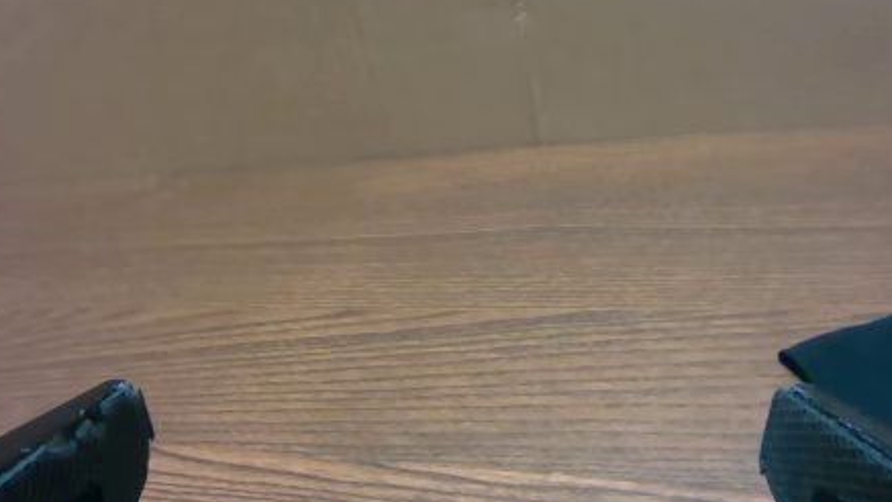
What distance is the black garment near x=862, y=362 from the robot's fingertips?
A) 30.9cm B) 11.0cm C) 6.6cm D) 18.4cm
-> A
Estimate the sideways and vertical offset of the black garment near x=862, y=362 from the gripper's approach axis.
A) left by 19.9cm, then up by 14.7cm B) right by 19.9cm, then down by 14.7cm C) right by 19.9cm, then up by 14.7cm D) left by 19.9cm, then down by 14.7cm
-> B
